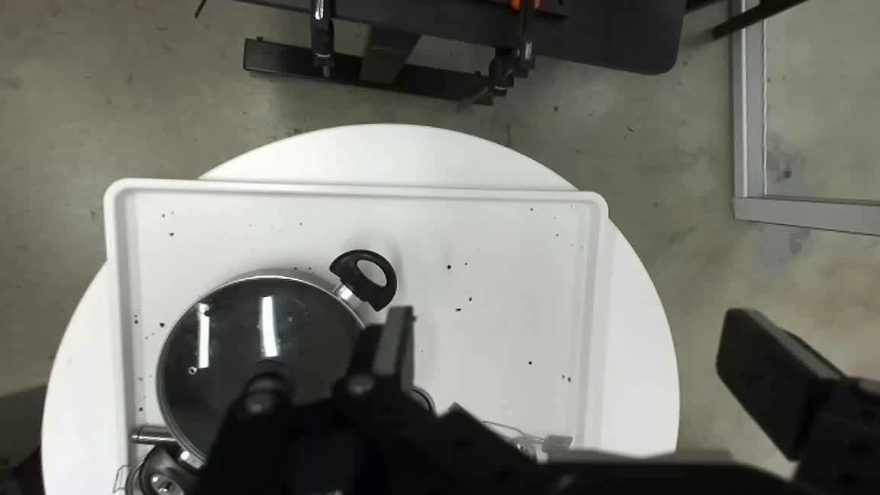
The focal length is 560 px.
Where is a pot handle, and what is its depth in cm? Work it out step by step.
Pixel: (368, 291)
Edges: (344, 253), (392, 298)
Apparent size = sqrt((392 - 344)^2 + (298 - 253)^2) = 66 px
True size ≈ 8.0 cm
Distance = focal length * true size / apparent size = 560 * 8.0 / 66 = 67.9 cm
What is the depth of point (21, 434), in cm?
148.0
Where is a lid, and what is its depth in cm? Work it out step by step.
Pixel: (269, 323)
Edges: (158, 401), (345, 304)
Apparent size = sqrt((345 - 158)^2 + (401 - 304)^2) = 211 px
True size ≈ 24.1 cm
Distance = focal length * true size / apparent size = 560 * 24.1 / 211 = 64.0 cm
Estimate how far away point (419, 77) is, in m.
1.42
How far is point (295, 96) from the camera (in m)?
1.53
